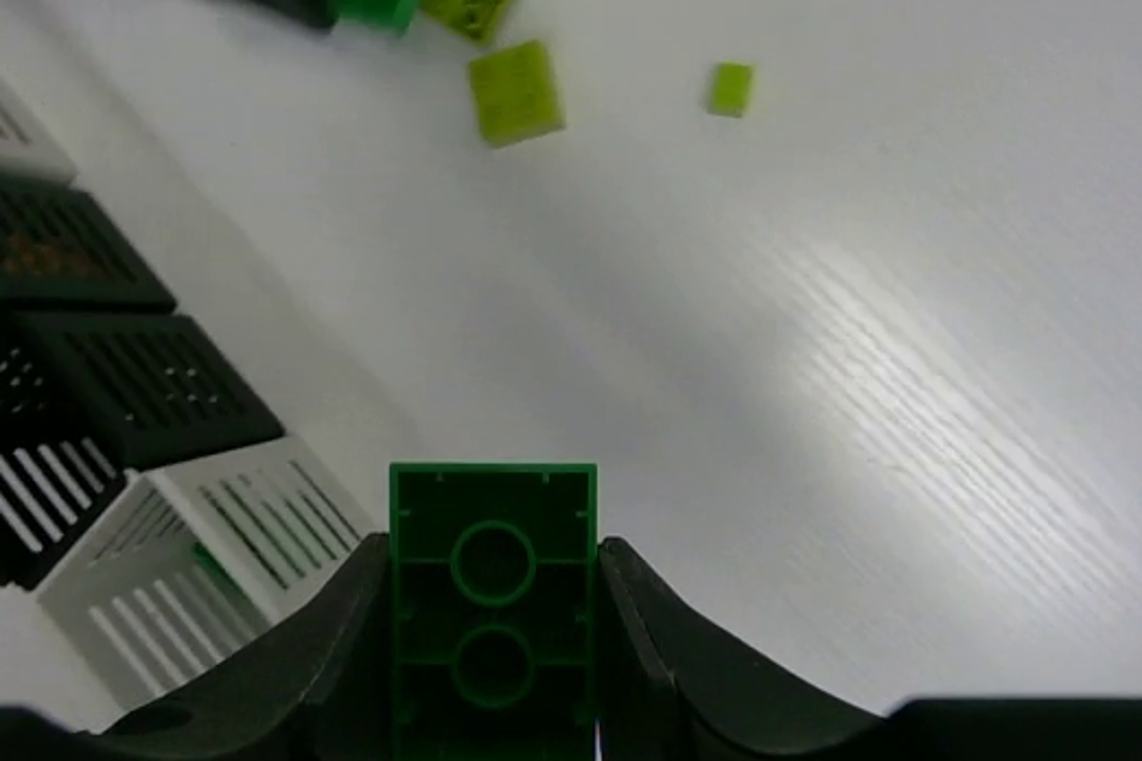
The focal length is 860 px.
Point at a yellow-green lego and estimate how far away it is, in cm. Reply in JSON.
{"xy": [513, 79], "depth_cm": 33.4}
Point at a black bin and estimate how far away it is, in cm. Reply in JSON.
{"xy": [42, 407], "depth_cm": 38.6}
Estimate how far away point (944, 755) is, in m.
0.037
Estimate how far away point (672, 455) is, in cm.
35.2
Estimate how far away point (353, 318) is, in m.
0.385
